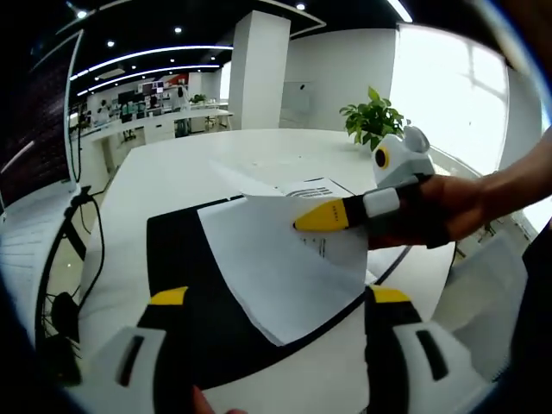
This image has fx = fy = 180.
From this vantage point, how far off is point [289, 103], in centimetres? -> About 325.3 cm.
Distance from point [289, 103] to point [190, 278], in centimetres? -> About 376.0 cm.
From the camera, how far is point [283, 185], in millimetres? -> About 462 mm.
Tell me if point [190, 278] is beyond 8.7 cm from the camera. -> Yes.
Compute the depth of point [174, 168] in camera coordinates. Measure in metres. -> About 0.511 m.
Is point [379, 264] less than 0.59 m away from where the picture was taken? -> Yes.
